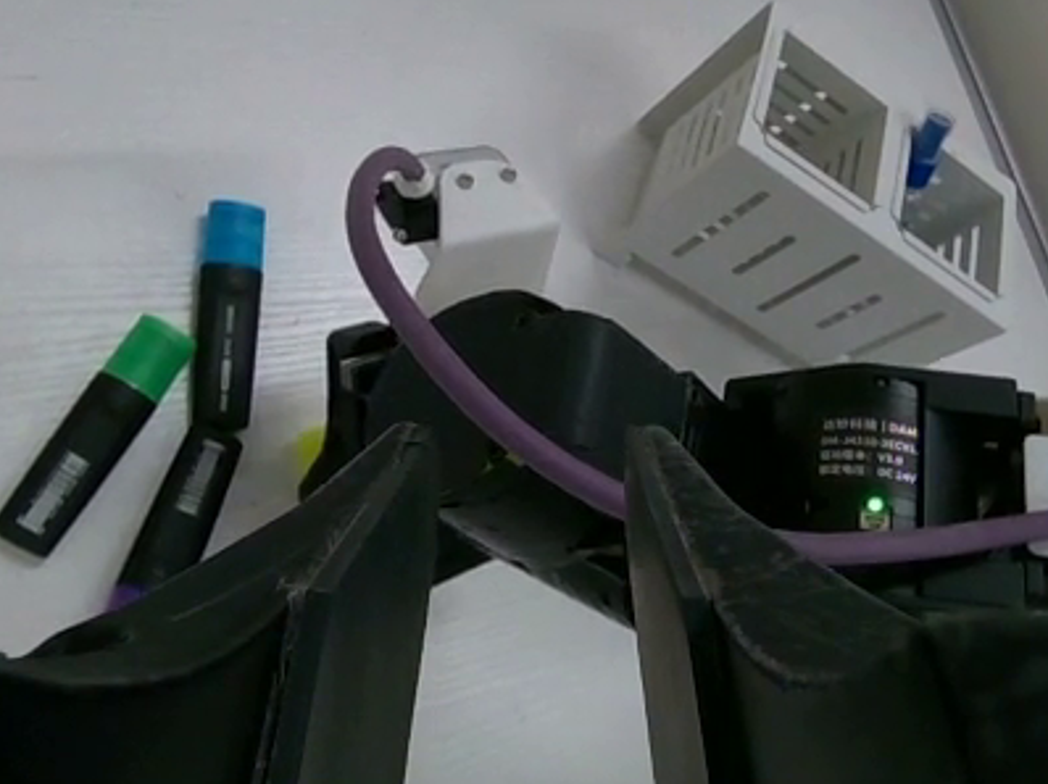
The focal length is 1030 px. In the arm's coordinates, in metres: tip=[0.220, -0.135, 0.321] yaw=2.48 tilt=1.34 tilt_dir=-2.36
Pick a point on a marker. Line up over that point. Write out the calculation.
Marker: pixel (114, 409)
Where the gripper would land: (159, 658)
Gap right in the picture ≈ -0.033 m
Gap up in the picture ≈ 0.092 m
Picture right, in the arm's axes = (cos(yaw), sin(yaw)) = (cos(2.48), sin(2.48)) = (-0.789, 0.614)
Picture up, in the arm's axes = (-sin(yaw), cos(yaw)) = (-0.614, -0.789)
Move = gap right × picture right + gap up × picture up = -0.033 × (-0.789, 0.614) + 0.092 × (-0.614, -0.789) = (-0.030, -0.093) m
New position = tip + move = (0.220, -0.135) + (-0.030, -0.093) = (0.190, -0.228) m
Distance to move = √((-0.030)² + (-0.093)²) = 0.098 m
Lined up before moving (within 0.02 m)? 0.098 ≥ 0.02, so no
